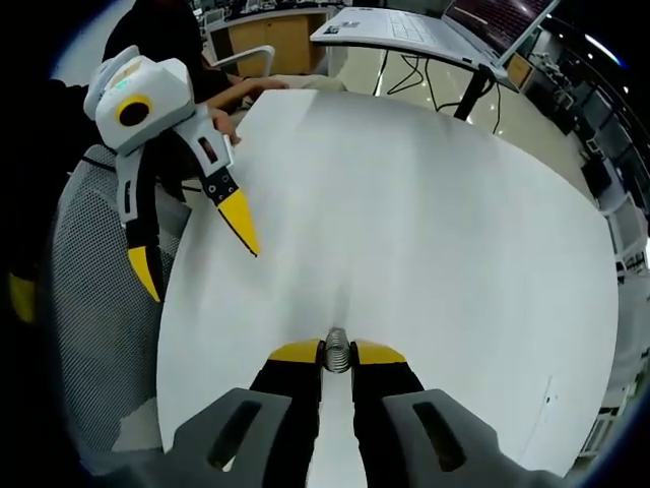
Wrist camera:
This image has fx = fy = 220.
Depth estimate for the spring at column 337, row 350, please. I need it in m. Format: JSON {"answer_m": 0.111}
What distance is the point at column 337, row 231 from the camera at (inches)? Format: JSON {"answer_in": 9.0}
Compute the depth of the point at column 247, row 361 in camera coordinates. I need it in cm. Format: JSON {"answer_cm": 18.3}
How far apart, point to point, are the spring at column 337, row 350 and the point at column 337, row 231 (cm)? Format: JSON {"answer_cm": 13.9}
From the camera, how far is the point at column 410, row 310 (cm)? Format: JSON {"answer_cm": 20.1}
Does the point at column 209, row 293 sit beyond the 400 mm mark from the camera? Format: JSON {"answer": false}
